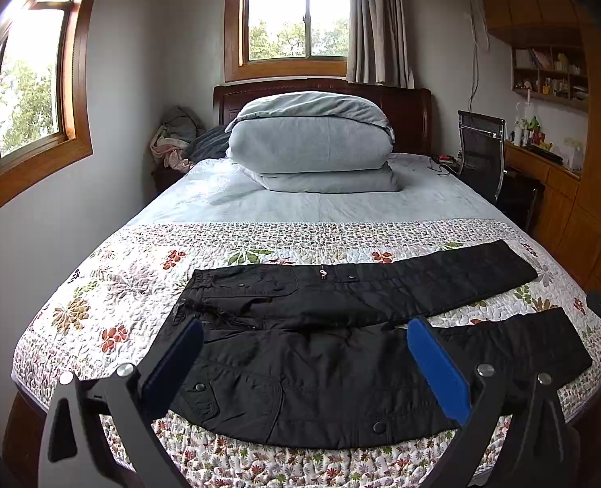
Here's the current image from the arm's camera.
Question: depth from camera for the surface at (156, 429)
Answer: About 261 mm

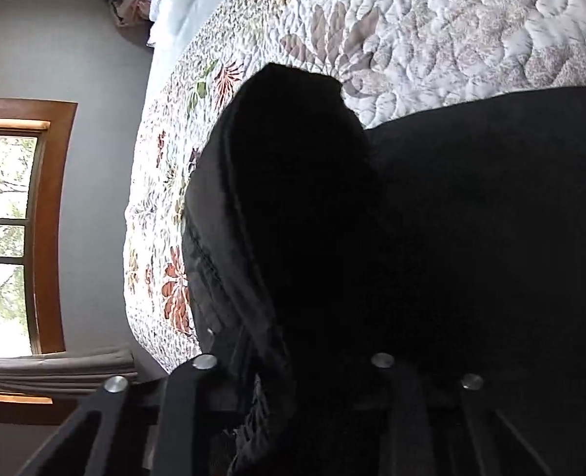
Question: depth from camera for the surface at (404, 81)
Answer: About 182 mm

